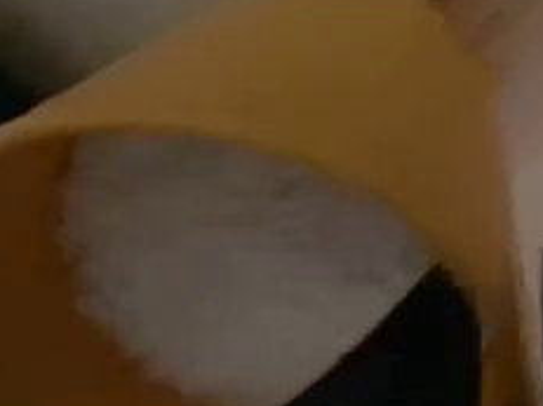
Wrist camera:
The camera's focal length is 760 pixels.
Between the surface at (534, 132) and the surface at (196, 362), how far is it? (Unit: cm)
Just about 10.1 centimetres.
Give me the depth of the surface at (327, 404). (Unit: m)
0.064 metres.
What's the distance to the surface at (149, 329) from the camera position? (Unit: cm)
That's 13.5 centimetres.
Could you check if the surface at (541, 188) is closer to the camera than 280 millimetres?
Yes
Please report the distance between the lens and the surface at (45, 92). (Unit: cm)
Roughly 21.5 centimetres from the viewpoint.
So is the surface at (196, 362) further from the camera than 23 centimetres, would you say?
No
